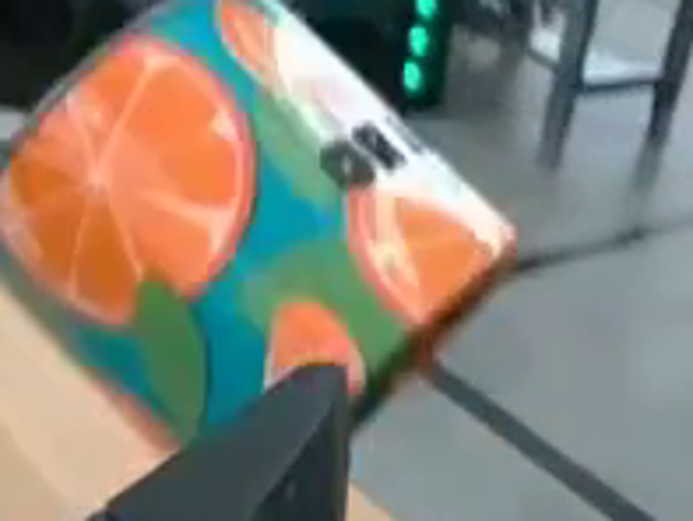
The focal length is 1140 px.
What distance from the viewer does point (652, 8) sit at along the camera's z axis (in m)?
4.351

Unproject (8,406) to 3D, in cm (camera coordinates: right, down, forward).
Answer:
(-10.6, 4.6, 37.7)

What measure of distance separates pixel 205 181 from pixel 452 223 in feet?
0.115

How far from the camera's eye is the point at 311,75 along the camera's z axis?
0.169 meters

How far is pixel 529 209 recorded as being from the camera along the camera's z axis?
3.127m

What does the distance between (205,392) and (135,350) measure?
1.2cm

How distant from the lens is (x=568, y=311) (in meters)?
2.636

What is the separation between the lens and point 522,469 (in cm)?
206.7

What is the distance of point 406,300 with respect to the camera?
0.499ft

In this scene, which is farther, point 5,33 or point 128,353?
point 5,33

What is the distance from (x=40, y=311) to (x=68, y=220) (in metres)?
0.015

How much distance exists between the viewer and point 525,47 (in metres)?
4.000

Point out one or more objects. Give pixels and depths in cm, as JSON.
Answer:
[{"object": "label", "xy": [230, 237], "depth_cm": 15.3}]

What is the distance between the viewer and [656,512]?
2004 mm

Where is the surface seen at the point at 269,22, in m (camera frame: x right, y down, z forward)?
(-0.011, -0.035, 0.171)

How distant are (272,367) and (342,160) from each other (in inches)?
1.22
